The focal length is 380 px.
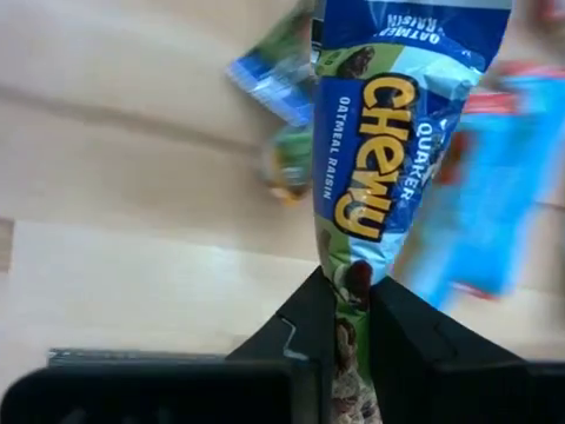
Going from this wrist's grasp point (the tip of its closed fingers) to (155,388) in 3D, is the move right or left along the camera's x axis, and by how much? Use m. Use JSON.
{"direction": "left", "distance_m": 0.030}

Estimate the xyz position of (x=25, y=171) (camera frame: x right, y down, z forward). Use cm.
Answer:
(-10.1, -1.6, 15.7)

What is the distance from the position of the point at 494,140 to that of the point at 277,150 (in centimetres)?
10.6

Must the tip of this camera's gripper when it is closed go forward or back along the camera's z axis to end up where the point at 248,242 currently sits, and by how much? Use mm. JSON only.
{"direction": "forward", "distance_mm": 75}

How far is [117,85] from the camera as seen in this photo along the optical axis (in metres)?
0.158

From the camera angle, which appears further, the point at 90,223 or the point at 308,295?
the point at 90,223

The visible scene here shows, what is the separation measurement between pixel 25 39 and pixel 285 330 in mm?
152

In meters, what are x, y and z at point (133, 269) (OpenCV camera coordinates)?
(-0.065, 0.025, 0.173)

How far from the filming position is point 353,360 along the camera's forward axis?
0.276 feet

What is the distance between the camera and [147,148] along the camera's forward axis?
0.165m

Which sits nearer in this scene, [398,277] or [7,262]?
[7,262]

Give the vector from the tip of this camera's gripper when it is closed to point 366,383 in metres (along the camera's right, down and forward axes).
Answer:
(0.000, 0.019, -0.023)

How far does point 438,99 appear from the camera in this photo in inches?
2.89

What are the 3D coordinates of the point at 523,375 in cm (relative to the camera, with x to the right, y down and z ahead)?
(2.2, 1.5, 3.3)

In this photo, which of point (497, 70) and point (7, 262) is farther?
point (497, 70)

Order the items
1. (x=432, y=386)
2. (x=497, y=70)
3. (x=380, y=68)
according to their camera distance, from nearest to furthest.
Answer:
(x=432, y=386), (x=380, y=68), (x=497, y=70)

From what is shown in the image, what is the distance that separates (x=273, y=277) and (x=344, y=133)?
12.0 centimetres

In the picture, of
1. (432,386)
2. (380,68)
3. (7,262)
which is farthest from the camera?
(7,262)

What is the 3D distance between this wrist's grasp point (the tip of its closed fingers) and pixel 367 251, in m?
0.028

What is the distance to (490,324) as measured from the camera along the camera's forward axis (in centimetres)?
22.7

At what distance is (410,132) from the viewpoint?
76mm

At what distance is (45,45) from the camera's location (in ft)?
0.495

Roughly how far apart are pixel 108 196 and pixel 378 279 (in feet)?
0.413

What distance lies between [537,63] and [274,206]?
0.532 feet

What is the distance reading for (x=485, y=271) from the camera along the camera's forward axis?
19.8 centimetres

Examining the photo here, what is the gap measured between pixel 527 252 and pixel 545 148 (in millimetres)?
73

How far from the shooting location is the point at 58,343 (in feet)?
0.564
